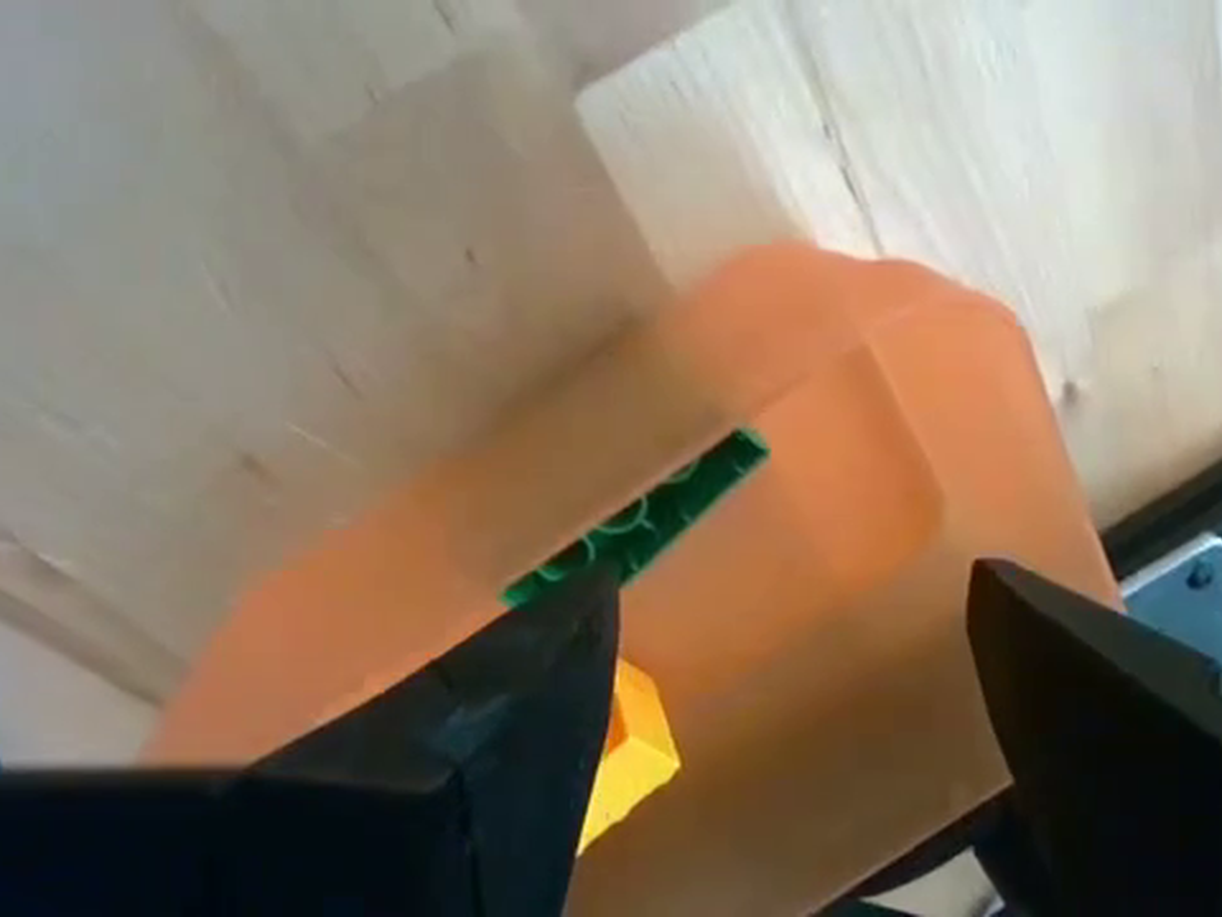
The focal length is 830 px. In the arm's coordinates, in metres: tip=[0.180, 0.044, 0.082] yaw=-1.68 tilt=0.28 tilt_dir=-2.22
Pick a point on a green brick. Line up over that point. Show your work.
Green brick: pixel (655, 518)
Spot straight below the gripper: (680, 349)
Gap right in the picture ≈ -0.013 m
Gap up in the picture ≈ -0.022 m
Picture right, in the arm's axes = (cos(yaw), sin(yaw)) = (cos(-1.68), sin(-1.68)) = (-0.109, -0.994)
Picture up, in the arm's axes = (-sin(yaw), cos(yaw)) = (0.994, -0.109)
Move = gap right * picture right + gap up * picture up = -0.013 * (-0.109, -0.994) + (-0.022) * (0.994, -0.109) = (-0.020, 0.015) m
New position = tip + move = (0.180, 0.044) + (-0.020, 0.015) = (0.160, 0.059) m
Distance to move = sqrt((-0.020)^2 + 0.015^2) = 0.025 m
Lined up already (within 0.02 m)? 0.025 >= 0.02, so no
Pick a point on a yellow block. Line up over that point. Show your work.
Yellow block: pixel (630, 739)
Spot straight below the gripper: (680, 349)
Gap right in the picture ≈ -0.021 m
Gap up in the picture ≈ -0.085 m
Picture right, in the arm's axes = (cos(yaw), sin(yaw)) = (cos(-1.68), sin(-1.68)) = (-0.109, -0.994)
Picture up, in the arm's axes = (-sin(yaw), cos(yaw)) = (0.994, -0.109)
Move = gap right * picture right + gap up * picture up = -0.021 * (-0.109, -0.994) + (-0.085) * (0.994, -0.109) = (-0.082, 0.030) m
New position = tip + move = (0.180, 0.044) + (-0.082, 0.030) = (0.098, 0.074) m
Distance to move = sqrt((-0.082)^2 + 0.030^2) = 0.087 m
Lined up already (within 0.02 m)? 0.087 >= 0.02, so no
